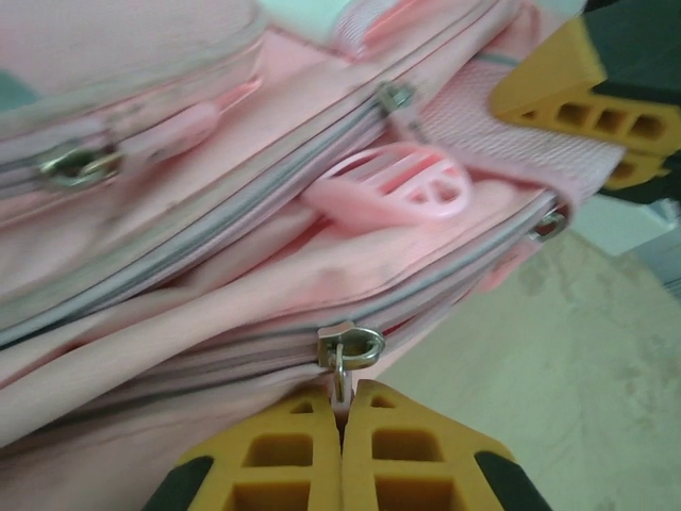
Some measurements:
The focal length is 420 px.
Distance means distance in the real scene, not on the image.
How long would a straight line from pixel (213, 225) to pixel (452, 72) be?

10cm

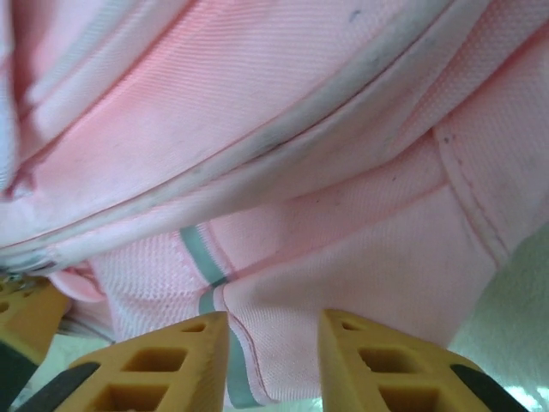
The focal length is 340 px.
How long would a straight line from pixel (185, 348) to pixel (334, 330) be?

3cm

